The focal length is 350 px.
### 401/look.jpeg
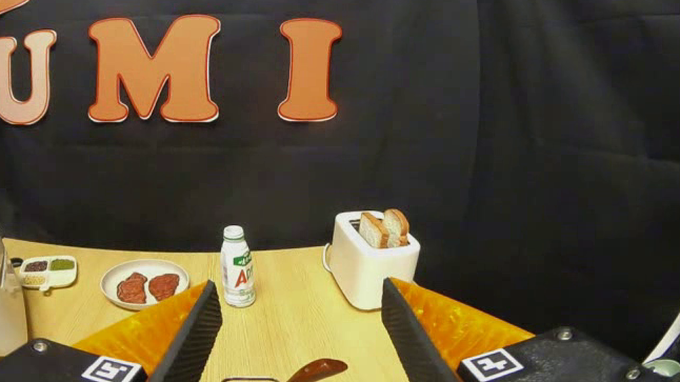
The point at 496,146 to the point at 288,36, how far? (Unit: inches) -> 27.7
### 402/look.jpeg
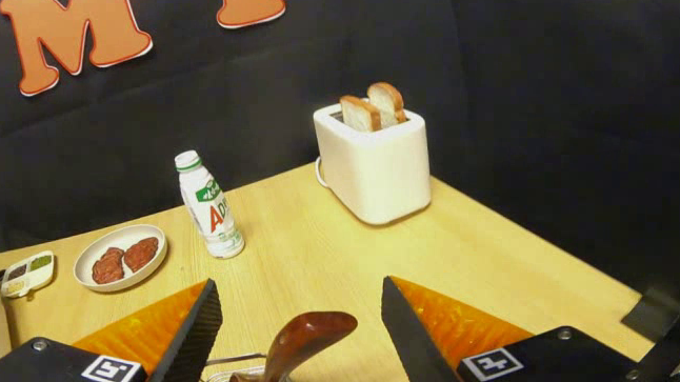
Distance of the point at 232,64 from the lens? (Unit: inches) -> 26.6
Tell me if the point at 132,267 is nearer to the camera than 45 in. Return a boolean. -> true
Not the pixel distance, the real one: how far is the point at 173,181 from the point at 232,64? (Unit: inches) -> 14.1
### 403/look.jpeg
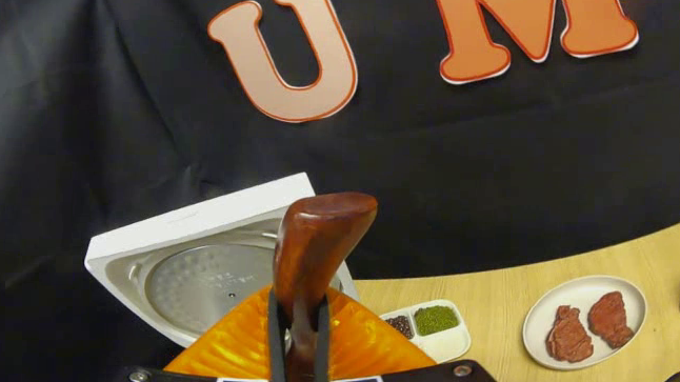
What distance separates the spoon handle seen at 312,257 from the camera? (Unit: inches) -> 4.6
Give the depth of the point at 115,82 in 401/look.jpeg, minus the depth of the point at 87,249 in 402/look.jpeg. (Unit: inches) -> 5.8
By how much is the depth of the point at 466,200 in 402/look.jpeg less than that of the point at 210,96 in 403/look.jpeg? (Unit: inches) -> 7.6
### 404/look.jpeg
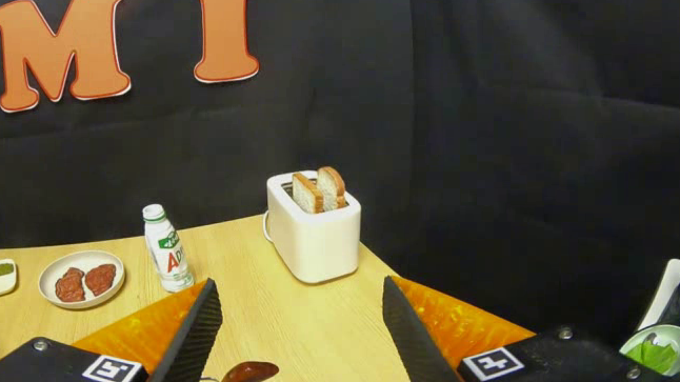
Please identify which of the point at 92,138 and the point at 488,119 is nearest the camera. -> point at 92,138
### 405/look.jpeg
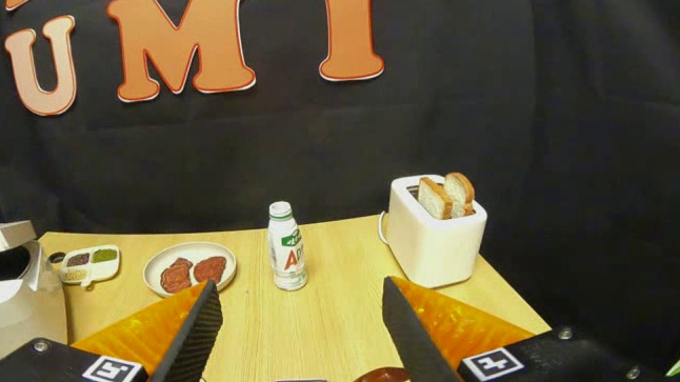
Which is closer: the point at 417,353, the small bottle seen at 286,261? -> point at 417,353
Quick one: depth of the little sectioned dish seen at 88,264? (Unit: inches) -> 23.6
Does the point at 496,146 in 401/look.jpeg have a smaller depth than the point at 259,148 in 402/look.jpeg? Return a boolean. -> false
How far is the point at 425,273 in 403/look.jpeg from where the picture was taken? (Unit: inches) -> 29.8
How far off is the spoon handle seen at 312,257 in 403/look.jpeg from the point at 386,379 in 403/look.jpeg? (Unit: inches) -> 2.2
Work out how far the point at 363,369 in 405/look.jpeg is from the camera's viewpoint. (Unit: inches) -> 16.1
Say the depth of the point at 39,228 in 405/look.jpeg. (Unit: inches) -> 32.1
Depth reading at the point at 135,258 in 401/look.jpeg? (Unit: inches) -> 28.8
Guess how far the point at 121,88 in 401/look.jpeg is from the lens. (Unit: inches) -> 26.9
